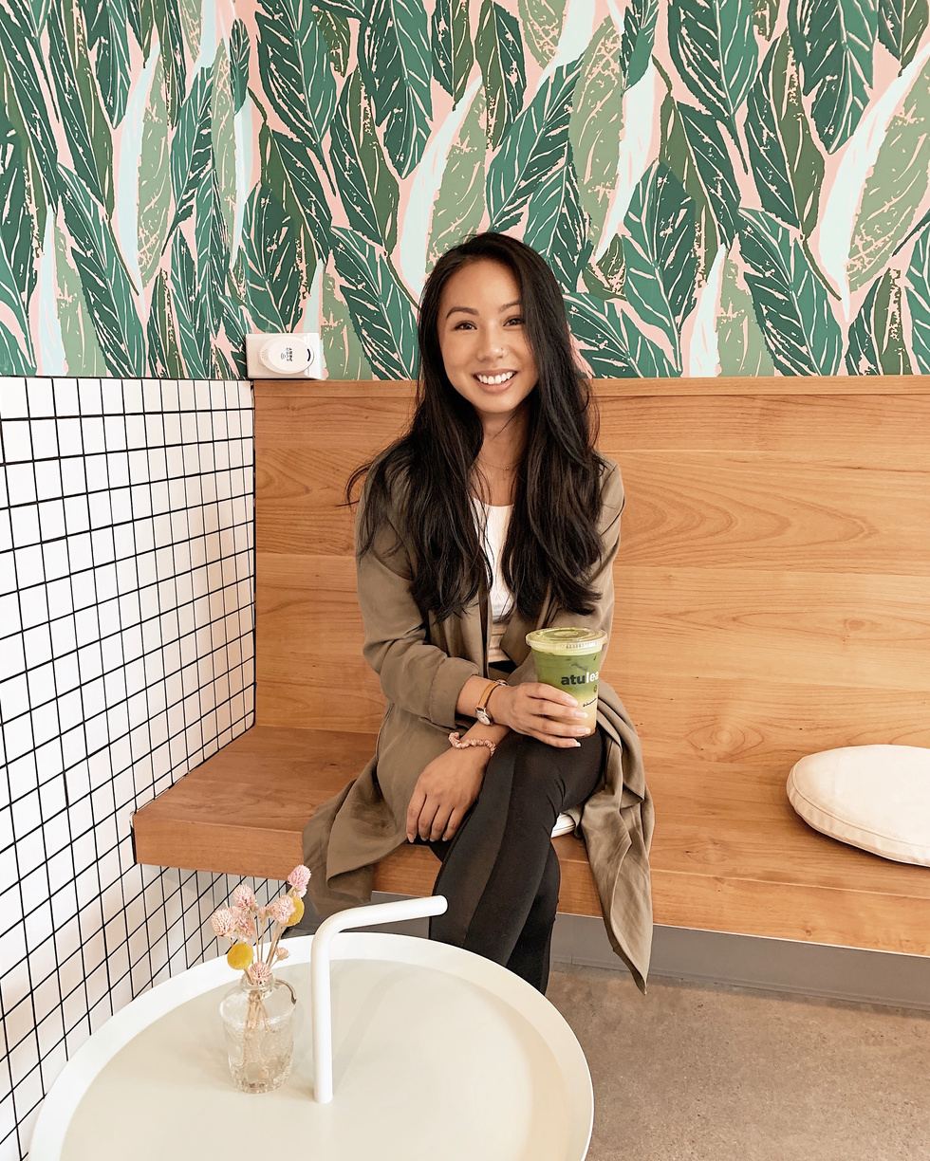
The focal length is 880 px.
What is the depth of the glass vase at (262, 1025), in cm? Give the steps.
Edges: (245, 971), (240, 1090)
Real span ≈ 10.7 cm
Apparent span = √((245 - 240)² + (1090 - 971)²) = 119 px
Distance from the camera = focal length · real span / apparent span = 880 · 10.7 / 119 = 79.1 cm
